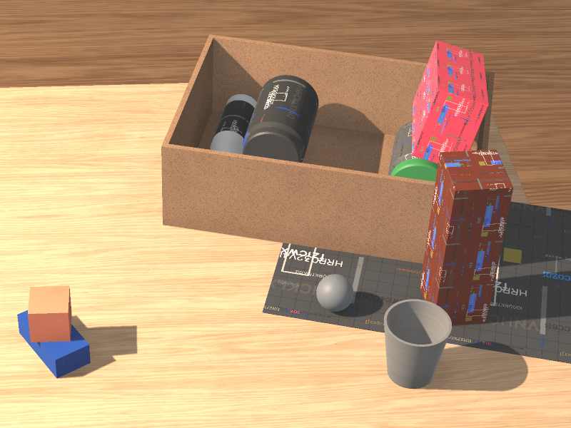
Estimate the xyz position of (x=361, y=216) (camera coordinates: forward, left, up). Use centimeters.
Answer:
(153.9, -9.0, -0.3)

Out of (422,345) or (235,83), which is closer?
(422,345)

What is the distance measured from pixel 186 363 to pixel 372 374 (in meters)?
0.205

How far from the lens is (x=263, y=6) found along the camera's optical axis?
3.509 metres

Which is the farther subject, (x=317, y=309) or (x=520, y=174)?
(x=520, y=174)

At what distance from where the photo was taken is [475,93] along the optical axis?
152.4 centimetres

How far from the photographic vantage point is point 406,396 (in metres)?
1.398

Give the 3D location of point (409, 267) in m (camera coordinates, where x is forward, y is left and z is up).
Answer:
(1.560, -0.149, -0.065)

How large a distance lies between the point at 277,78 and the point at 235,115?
0.076 metres

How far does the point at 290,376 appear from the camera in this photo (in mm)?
1413

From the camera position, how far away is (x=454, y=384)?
4.640 ft

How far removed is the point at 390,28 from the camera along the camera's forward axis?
345.0cm

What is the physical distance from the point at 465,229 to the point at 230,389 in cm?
30.6

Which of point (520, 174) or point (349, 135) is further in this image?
point (520, 174)

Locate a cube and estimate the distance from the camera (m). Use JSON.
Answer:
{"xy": [49, 314], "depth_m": 1.371}

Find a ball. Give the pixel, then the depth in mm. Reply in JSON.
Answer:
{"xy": [335, 292], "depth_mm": 1467}

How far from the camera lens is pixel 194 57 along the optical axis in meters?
3.293

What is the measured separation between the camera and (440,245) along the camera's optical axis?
4.681 ft

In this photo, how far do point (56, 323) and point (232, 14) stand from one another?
7.176 ft
